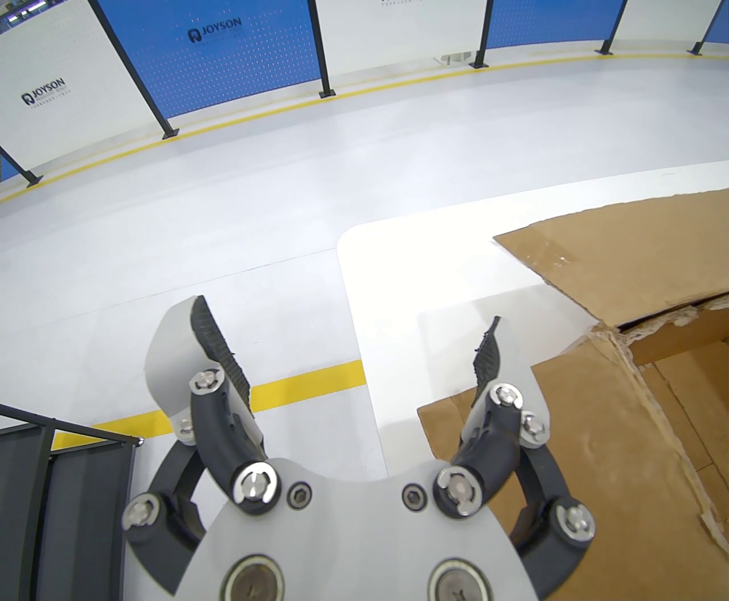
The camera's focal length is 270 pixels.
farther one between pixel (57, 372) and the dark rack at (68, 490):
Pixel (57, 372).
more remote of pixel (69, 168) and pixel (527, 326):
Pixel (69, 168).
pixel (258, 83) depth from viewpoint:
2.12 metres.
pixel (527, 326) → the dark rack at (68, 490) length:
1.43 metres.
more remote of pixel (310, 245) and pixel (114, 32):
Pixel (114, 32).
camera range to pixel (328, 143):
1.84 metres.
